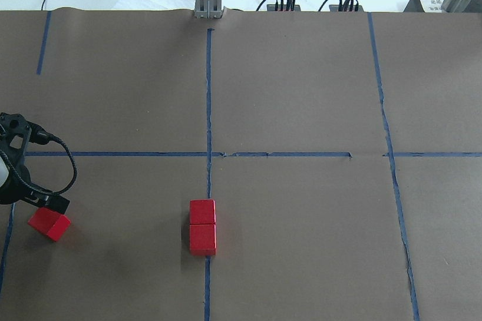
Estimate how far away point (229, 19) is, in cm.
102.7
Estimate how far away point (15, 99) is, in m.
0.939
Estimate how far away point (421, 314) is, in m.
0.784
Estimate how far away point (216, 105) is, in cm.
94.2
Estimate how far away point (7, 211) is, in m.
0.848
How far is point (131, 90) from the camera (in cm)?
95.4
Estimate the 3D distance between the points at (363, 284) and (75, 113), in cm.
71.8
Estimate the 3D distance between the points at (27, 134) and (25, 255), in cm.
29.7
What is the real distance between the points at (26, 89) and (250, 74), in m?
0.523
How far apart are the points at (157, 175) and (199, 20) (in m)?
0.427
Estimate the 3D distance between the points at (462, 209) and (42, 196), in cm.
81.7
